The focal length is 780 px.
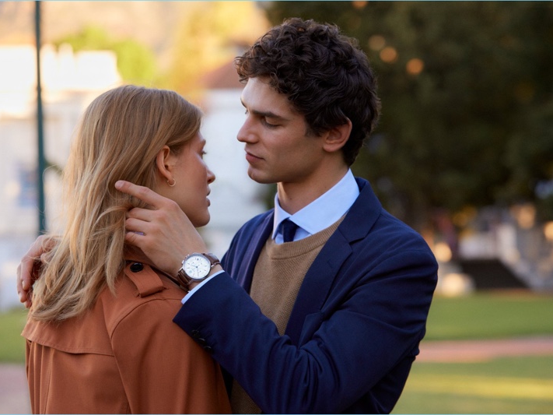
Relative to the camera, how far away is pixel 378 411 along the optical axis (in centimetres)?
274

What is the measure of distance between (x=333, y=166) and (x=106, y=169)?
96cm

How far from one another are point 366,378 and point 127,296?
81 centimetres

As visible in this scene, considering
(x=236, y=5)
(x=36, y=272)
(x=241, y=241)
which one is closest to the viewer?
(x=36, y=272)

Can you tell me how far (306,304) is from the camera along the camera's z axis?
2.76m

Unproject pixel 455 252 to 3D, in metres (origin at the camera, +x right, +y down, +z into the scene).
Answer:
(11.15, 2.81, 48.55)

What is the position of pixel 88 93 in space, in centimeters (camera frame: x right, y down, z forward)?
(-766, -465, 3177)

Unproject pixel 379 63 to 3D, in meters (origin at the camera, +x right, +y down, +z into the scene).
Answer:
(4.66, -6.48, 35.06)

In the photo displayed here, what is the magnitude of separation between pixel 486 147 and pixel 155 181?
115 ft

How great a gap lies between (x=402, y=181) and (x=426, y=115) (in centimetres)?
322

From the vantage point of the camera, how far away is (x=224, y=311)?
2.50 m

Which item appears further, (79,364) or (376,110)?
(376,110)

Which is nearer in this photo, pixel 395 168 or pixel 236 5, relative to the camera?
pixel 395 168

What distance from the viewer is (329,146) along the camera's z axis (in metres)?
3.05

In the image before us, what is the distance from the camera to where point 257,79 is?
303 cm

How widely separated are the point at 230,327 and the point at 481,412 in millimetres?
9224

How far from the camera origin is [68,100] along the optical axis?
3112 centimetres

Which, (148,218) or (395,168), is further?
(395,168)

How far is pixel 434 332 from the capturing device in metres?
21.2

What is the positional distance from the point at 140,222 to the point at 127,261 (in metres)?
0.16

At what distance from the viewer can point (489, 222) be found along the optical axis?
55.5 meters

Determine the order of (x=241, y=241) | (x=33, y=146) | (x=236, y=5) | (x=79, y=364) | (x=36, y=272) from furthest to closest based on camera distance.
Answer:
(x=236, y=5), (x=33, y=146), (x=241, y=241), (x=36, y=272), (x=79, y=364)

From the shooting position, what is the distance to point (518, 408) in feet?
36.5
